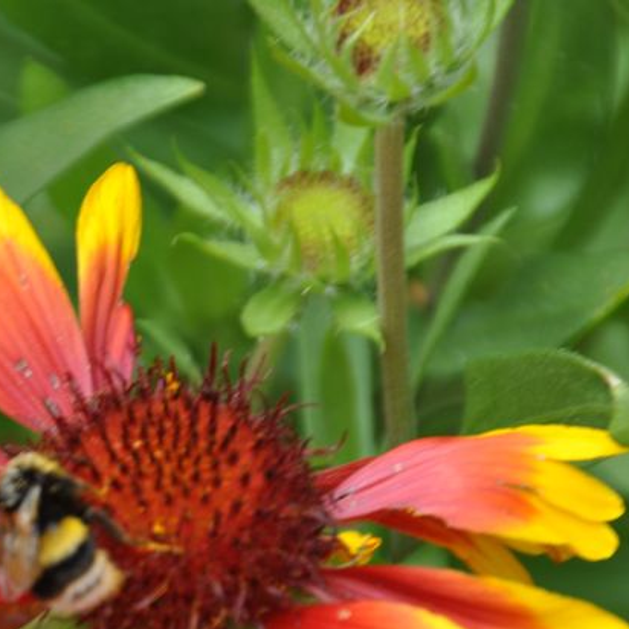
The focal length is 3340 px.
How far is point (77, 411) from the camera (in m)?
0.32
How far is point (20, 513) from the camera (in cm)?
28.6
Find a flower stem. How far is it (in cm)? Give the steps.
Location: (393, 278)
Opposite edges: (390, 122), (399, 443)
Span in the image = sqrt((399 - 390)^2 + (443 - 122)^2) = 321 px
True span: about 2.9 cm
Depth = focal length * true span / span in the image = 3340 * 2.9 / 321 = 30.2 cm
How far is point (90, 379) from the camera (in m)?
0.32
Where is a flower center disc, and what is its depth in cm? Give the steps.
Location: (193, 504)
Opposite edges: (119, 391), (266, 614)
Span in the image = sqrt((266 - 119)^2 + (614 - 391)^2) = 267 px
True span: about 2.4 cm
Depth = focal length * true span / span in the image = 3340 * 2.4 / 267 = 30.0 cm
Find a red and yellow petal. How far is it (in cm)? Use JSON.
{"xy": [510, 625], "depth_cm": 28.6}
